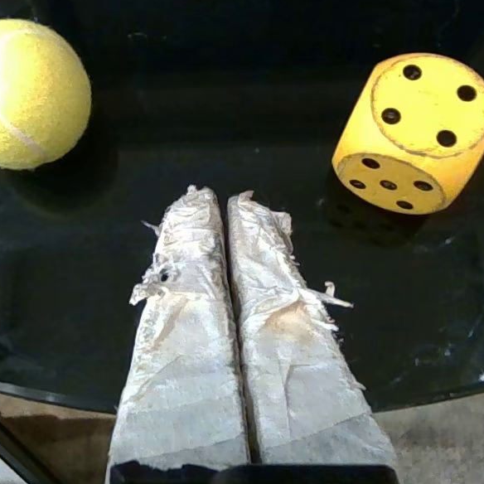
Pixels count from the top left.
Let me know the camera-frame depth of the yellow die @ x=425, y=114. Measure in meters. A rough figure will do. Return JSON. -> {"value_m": 0.19}
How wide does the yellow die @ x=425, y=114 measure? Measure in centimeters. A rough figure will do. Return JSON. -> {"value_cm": 5}
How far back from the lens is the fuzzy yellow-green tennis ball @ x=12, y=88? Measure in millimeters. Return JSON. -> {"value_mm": 212}
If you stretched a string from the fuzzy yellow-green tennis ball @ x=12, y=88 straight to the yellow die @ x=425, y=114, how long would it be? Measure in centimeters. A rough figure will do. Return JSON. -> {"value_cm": 16}
